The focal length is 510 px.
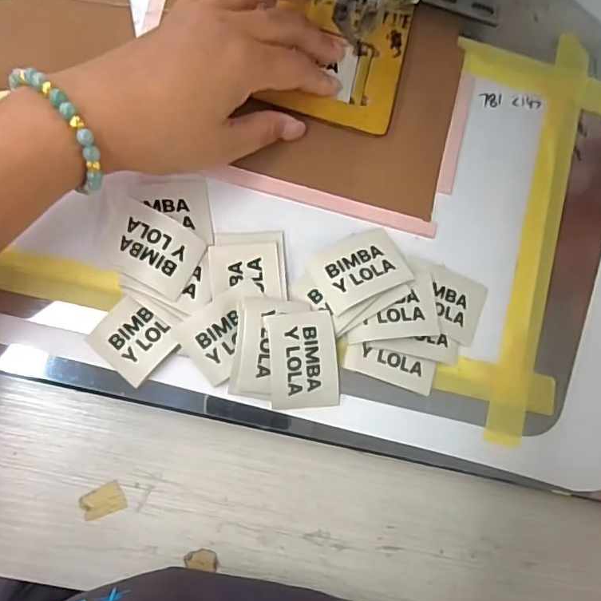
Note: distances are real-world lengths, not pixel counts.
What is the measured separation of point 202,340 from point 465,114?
23.0cm

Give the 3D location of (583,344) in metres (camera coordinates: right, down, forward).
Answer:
(0.183, 0.030, 0.336)

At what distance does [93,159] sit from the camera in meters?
0.249

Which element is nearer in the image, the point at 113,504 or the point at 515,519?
the point at 113,504

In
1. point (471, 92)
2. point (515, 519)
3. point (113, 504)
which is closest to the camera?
point (113, 504)

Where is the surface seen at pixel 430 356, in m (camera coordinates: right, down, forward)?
(0.079, 0.036, 0.313)

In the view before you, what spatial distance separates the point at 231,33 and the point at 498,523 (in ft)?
1.074

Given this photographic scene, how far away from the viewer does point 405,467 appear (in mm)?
318

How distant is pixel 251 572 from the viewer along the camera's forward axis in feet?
0.955

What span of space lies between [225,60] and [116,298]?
0.139 meters

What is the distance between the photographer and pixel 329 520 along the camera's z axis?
30.6cm

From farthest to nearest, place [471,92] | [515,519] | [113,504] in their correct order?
[471,92]
[515,519]
[113,504]

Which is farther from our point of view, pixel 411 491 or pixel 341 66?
pixel 341 66

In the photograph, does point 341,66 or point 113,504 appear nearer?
point 113,504

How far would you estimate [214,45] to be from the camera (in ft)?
0.885

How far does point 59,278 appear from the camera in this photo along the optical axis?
0.295 meters

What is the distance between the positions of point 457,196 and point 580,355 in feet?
0.427

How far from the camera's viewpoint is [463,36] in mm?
369

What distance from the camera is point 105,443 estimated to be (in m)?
0.296

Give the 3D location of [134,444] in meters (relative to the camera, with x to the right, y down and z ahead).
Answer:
(-0.102, 0.088, 0.299)

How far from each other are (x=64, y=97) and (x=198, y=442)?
19.5 cm

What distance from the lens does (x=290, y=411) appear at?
0.983 ft

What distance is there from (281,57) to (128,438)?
23.3cm
